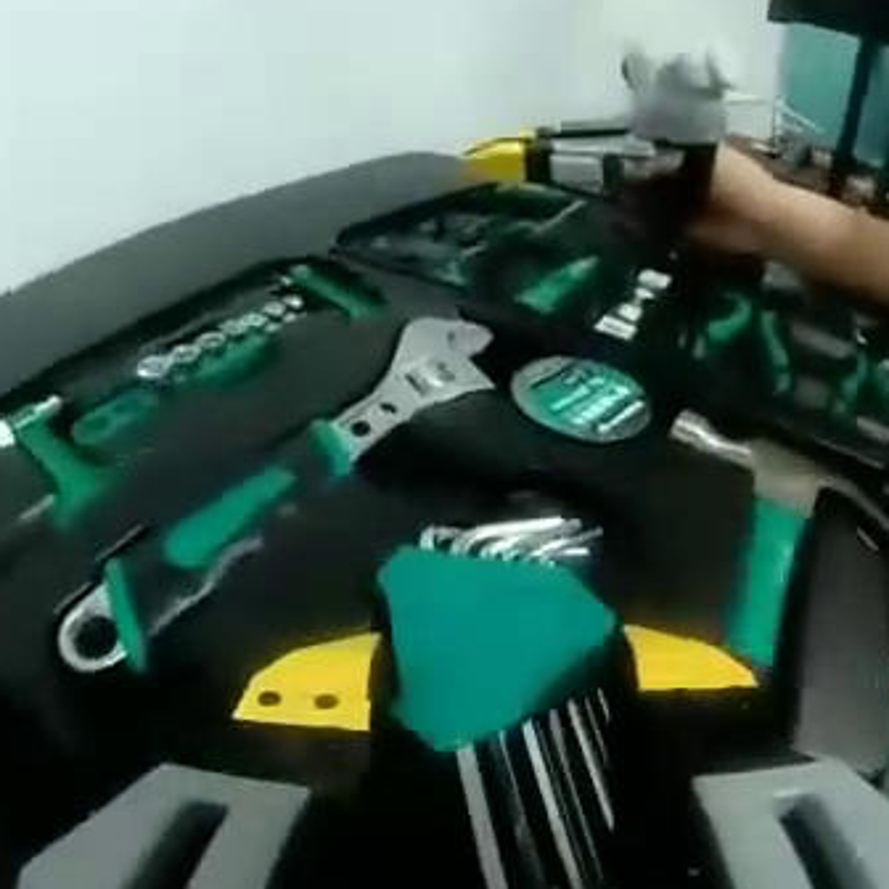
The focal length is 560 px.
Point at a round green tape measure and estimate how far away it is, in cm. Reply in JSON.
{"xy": [591, 403], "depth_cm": 20.7}
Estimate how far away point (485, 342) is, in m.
0.239
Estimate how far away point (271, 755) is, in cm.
6.4
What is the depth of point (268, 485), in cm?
15.6
